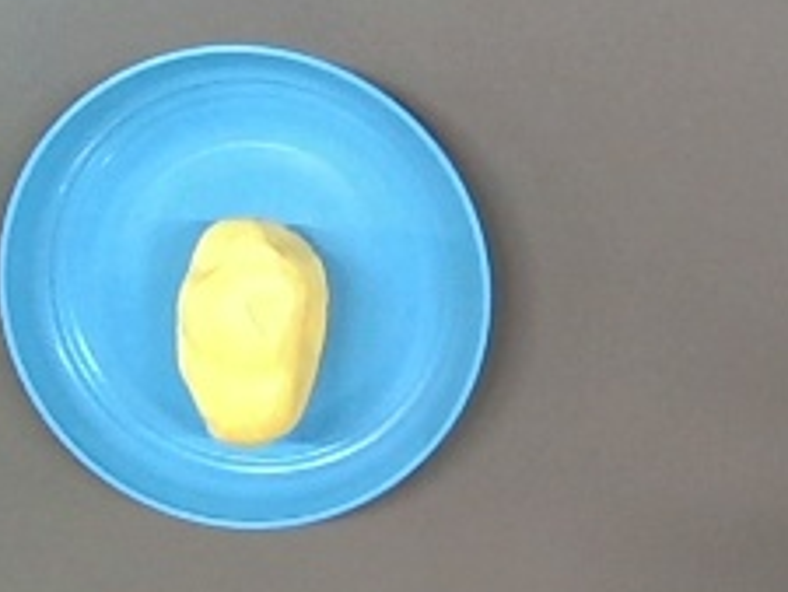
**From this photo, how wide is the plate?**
19.9 centimeters.

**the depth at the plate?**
55.2 centimeters.

